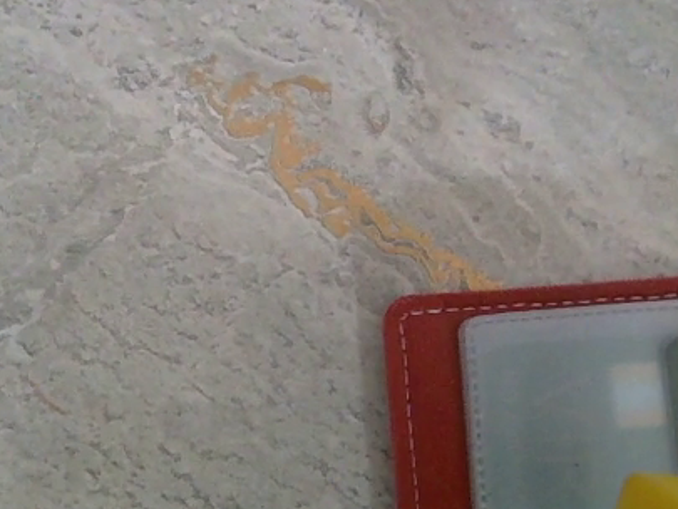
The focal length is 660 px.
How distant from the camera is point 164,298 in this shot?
0.405ft

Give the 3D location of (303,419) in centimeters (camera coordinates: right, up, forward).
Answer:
(-0.7, -3.1, 12.2)

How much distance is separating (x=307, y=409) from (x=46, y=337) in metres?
0.05

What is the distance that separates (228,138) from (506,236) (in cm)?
5.6

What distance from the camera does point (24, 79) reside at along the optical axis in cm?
12.6

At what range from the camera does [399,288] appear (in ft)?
0.41

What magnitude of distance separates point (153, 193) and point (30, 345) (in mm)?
38

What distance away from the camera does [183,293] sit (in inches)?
4.87

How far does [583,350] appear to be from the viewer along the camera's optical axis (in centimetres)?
12.5

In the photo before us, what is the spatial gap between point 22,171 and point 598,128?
0.11 m

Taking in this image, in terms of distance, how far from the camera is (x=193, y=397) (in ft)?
0.40

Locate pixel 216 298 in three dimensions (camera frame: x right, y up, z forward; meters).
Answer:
(-0.023, -0.008, 0.124)

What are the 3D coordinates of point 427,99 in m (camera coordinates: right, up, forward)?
(0.017, 0.029, 0.127)

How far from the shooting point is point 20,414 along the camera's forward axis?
0.12 meters

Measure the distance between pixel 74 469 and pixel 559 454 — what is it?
9.1cm

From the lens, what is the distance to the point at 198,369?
123 millimetres

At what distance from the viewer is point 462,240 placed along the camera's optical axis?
125 mm

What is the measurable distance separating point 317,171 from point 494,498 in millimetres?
69
